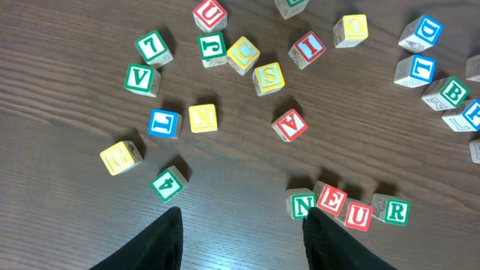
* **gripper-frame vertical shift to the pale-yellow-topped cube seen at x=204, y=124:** 4.1 cm down
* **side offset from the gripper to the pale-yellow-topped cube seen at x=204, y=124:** 4.3 cm to the left
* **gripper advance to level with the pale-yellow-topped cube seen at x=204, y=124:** 18.9 cm
